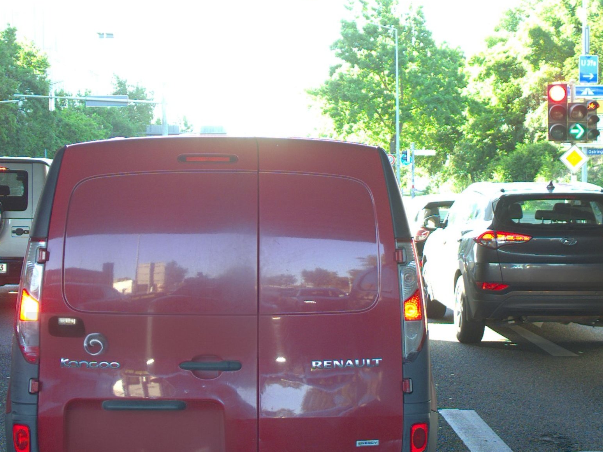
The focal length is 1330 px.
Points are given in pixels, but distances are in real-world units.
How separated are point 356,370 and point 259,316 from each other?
0.43 meters

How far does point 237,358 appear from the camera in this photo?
16.6 feet

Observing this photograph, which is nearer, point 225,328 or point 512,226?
point 225,328

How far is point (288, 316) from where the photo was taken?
508 cm

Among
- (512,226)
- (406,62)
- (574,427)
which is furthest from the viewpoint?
(406,62)

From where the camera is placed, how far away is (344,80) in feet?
244

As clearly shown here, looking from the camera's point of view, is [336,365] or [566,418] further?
[566,418]

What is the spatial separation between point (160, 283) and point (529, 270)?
25.7 ft

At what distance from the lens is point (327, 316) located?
5.09 metres

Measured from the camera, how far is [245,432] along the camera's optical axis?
5.07m

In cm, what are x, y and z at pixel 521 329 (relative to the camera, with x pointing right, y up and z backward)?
(219, -102, -1334)

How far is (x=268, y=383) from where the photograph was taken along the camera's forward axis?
200 inches

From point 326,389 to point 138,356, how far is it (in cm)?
72

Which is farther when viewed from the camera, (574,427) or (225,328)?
(574,427)

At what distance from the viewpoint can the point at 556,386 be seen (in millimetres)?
10863

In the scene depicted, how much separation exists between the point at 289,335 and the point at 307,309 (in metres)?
0.12

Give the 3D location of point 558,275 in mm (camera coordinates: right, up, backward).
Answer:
(2425, -468, -12633)

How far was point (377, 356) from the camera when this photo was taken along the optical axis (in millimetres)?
5121

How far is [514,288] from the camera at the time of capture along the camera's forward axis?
12502 mm

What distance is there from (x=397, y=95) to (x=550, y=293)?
60.9 m

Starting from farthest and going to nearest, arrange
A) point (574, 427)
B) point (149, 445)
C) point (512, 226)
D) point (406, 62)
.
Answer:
point (406, 62)
point (512, 226)
point (574, 427)
point (149, 445)

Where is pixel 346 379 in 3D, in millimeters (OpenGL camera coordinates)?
(172, -588, -5138)

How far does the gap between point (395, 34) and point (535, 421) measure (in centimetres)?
6582
